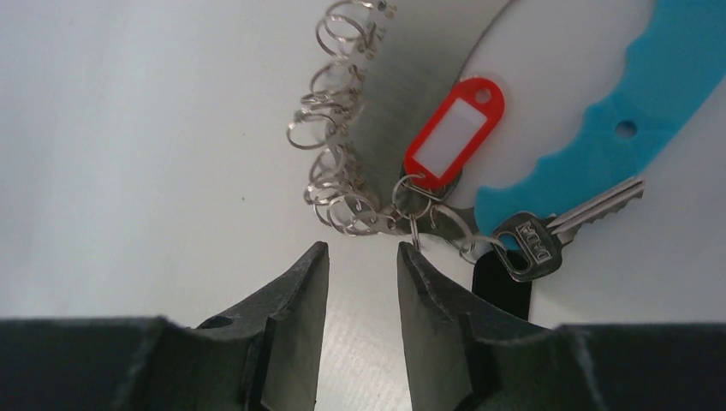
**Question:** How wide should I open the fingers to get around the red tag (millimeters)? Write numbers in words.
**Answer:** twenty-two millimetres

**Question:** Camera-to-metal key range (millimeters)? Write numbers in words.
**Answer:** one hundred thirty-five millimetres

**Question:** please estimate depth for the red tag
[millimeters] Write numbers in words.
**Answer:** one hundred forty-three millimetres

